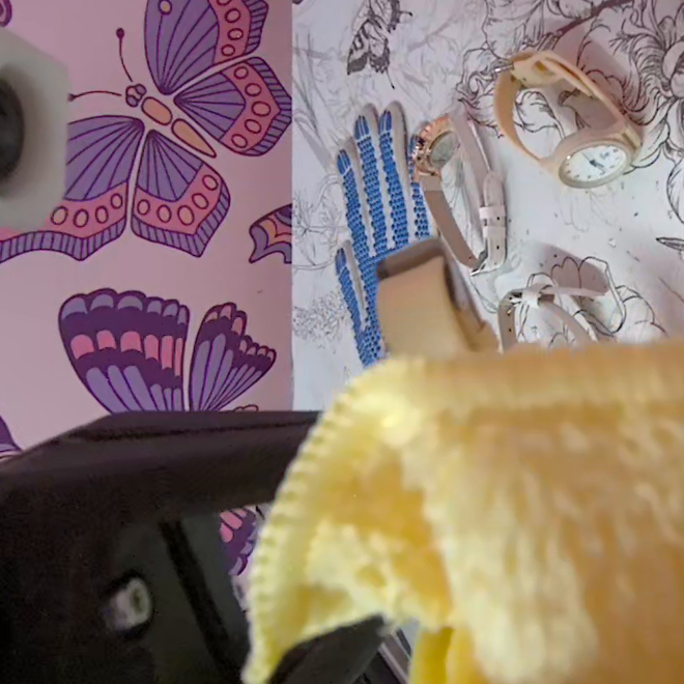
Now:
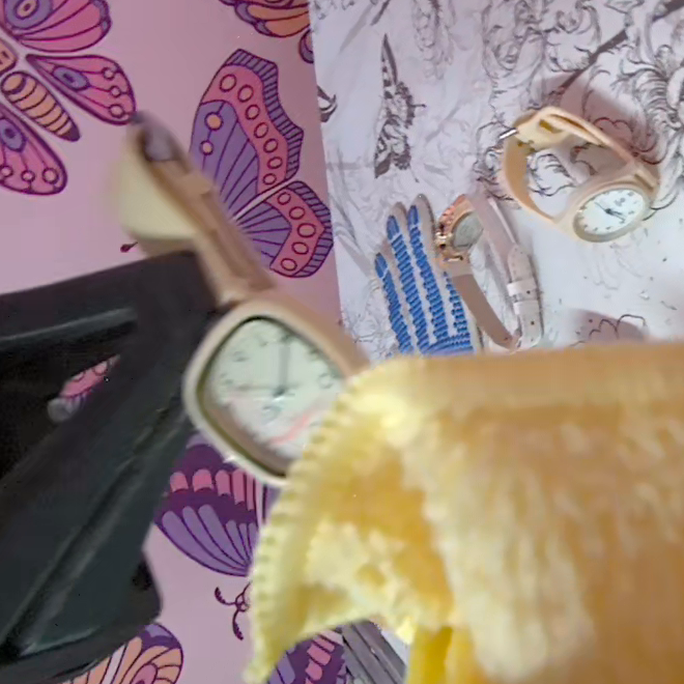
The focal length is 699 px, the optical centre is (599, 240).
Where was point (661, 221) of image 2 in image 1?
[638, 178]
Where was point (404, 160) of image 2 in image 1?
[382, 63]
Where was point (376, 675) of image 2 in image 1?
hidden
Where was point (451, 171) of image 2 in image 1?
[431, 85]
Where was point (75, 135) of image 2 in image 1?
out of view
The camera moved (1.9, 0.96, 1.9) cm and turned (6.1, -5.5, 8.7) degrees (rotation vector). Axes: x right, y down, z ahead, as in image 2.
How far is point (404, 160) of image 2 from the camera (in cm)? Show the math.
Match in image 1: (382, 63)
Lens distortion: small, but non-square pixels can throw off triangulation
Depth ≈ 44.0 cm
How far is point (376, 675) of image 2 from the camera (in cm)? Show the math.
Match in image 1: hidden, so can't triangulate
Depth ≈ 61.2 cm
